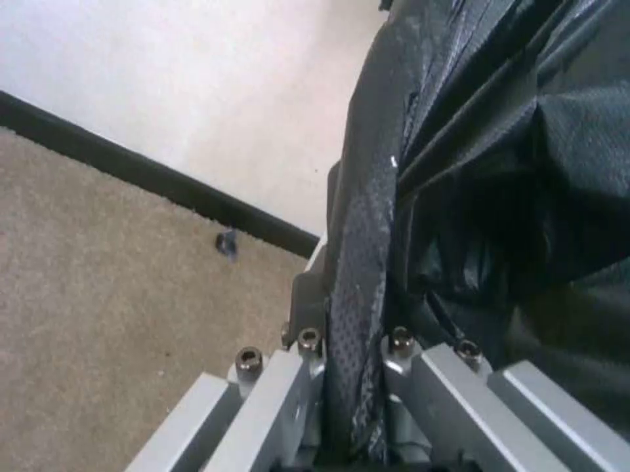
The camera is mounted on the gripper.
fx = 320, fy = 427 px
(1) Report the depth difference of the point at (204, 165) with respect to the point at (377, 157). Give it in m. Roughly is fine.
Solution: ~0.41 meters
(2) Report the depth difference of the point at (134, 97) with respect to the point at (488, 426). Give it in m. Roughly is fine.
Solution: ~0.37 meters
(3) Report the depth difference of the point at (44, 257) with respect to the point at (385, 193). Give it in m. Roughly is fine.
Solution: ~0.33 meters
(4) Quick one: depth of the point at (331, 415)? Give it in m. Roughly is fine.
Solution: ~0.10 meters
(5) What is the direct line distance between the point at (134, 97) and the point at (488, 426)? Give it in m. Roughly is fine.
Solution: ~0.50 meters
